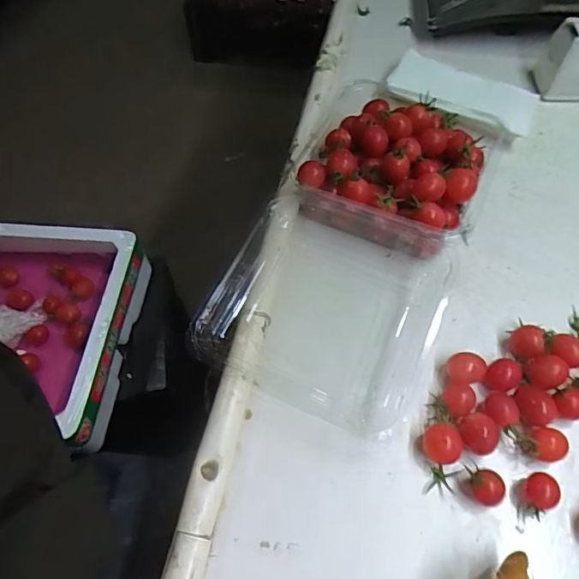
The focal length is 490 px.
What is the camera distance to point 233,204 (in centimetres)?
166.6

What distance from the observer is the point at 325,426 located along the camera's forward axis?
383mm

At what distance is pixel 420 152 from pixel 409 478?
286mm

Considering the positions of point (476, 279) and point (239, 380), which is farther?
point (476, 279)

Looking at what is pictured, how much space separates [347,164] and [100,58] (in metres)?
1.31

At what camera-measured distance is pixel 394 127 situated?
466 millimetres

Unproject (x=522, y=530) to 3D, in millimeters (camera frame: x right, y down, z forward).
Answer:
(165, 170, 344)

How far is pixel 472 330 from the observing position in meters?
0.43

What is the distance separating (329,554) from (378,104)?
416mm

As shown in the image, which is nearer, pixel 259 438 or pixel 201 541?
pixel 201 541

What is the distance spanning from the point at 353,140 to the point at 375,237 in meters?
0.10

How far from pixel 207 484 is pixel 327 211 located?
25.0 centimetres

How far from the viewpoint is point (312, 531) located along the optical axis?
0.35m

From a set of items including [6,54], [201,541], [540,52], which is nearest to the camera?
[201,541]

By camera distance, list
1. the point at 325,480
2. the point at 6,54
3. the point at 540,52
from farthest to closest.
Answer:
the point at 6,54, the point at 540,52, the point at 325,480

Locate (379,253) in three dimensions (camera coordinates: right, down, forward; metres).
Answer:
(0.087, -0.034, 0.467)

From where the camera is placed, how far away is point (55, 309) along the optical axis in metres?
0.66

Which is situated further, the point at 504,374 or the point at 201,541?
the point at 504,374

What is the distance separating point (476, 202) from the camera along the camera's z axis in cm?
46.5

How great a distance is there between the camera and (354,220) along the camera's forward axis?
43.8 centimetres

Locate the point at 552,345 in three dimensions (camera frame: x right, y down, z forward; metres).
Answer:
(0.212, 0.045, 0.391)

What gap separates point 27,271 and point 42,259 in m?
0.03

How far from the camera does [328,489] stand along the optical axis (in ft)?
1.19
